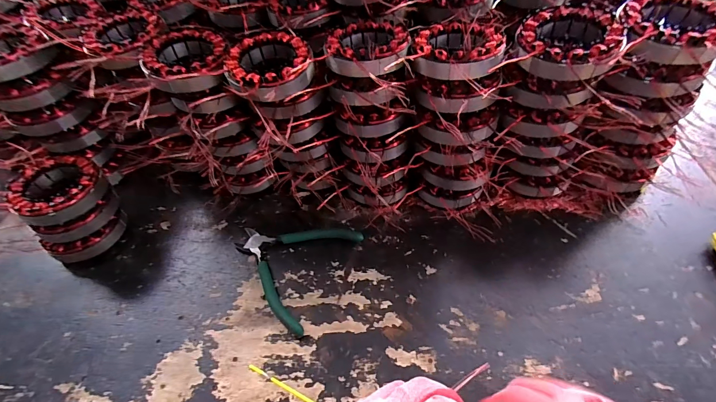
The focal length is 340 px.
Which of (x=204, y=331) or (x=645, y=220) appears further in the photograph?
(x=645, y=220)

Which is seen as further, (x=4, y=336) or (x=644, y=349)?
(x=4, y=336)

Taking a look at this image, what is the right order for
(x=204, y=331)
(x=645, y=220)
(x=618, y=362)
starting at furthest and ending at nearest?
(x=645, y=220)
(x=204, y=331)
(x=618, y=362)

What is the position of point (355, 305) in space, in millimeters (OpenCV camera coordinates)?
(-2, 110, 355)

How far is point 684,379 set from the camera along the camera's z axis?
286 millimetres

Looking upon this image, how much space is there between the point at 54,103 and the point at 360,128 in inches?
14.48

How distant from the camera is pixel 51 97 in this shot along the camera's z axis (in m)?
0.395

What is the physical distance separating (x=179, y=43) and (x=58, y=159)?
0.199 metres

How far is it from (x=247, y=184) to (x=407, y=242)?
223mm

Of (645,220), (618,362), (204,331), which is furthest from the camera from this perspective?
(645,220)

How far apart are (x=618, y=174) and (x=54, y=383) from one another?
63.3 centimetres

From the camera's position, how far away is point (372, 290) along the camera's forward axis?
36.4 cm

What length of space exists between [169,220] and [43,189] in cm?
13.2

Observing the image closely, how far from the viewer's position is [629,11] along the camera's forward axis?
30.8 cm

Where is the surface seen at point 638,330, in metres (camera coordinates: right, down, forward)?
(0.263, 0.121, 0.315)

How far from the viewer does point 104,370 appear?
328 millimetres

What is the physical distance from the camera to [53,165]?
0.387 m

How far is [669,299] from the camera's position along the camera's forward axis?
1.086 feet

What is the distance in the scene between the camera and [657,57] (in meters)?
0.294

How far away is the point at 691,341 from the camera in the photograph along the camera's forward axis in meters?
0.304

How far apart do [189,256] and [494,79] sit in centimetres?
39.3

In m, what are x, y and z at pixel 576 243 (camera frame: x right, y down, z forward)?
(0.245, 0.048, 0.379)
